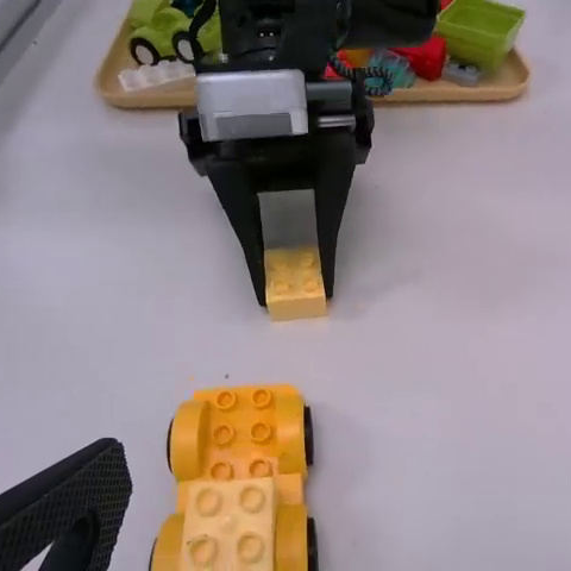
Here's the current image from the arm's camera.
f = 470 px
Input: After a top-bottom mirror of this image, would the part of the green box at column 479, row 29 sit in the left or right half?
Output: right
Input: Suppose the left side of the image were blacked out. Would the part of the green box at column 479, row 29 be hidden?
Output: no
